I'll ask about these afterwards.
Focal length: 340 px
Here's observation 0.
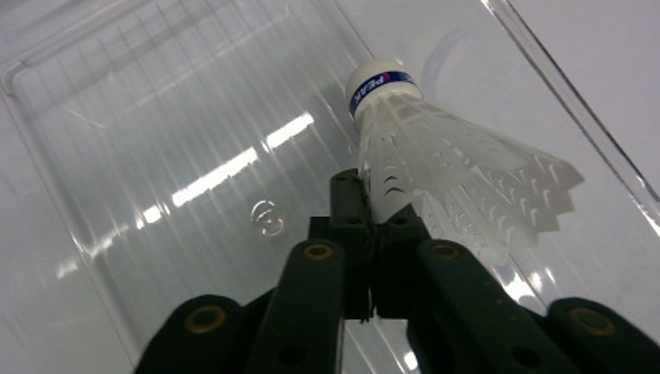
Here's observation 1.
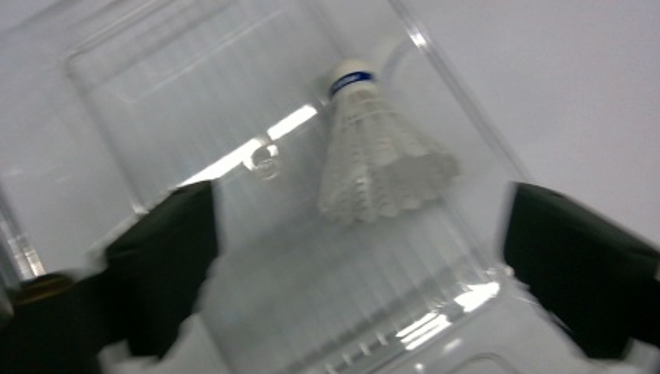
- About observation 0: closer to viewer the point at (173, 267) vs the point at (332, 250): The point at (332, 250)
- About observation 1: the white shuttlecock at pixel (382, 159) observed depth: 188mm
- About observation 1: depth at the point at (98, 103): 201mm
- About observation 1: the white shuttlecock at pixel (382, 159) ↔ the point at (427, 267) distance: 63mm
